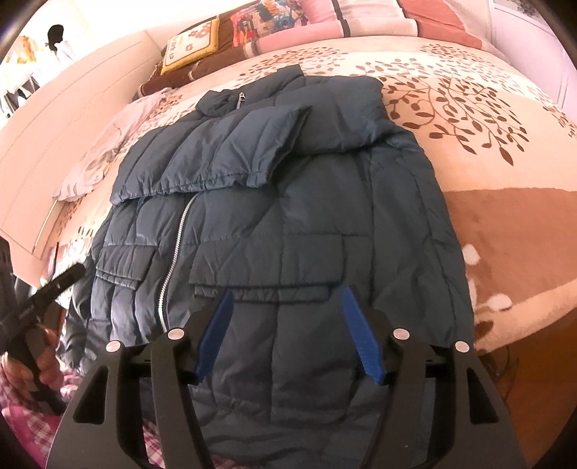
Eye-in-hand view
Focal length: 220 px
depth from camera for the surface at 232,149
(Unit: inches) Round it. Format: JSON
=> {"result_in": 9}
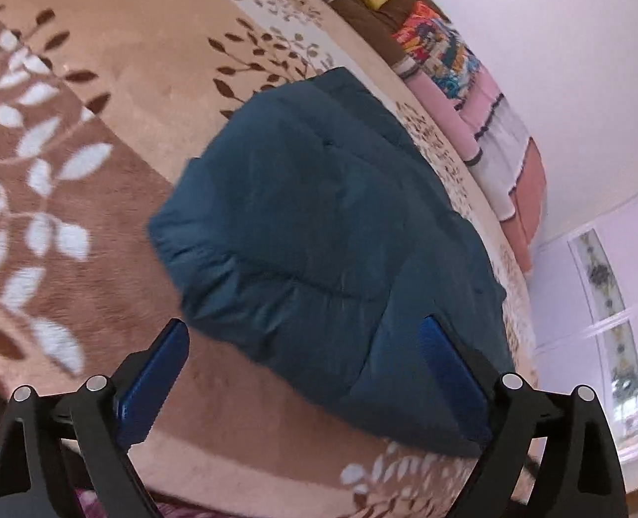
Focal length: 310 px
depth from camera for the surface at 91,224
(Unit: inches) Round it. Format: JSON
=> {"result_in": 5}
